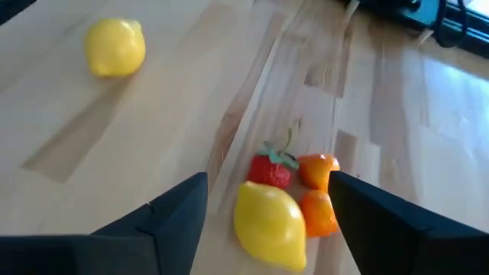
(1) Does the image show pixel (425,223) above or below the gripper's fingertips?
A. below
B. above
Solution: A
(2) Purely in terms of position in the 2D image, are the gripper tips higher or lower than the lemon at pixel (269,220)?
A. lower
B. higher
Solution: B
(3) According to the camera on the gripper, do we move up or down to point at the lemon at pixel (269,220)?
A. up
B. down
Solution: B
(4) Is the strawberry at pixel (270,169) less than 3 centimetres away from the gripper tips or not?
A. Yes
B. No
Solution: B
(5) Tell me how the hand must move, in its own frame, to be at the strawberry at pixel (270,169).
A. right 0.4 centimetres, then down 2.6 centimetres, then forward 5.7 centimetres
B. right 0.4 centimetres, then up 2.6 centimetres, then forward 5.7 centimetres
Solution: A
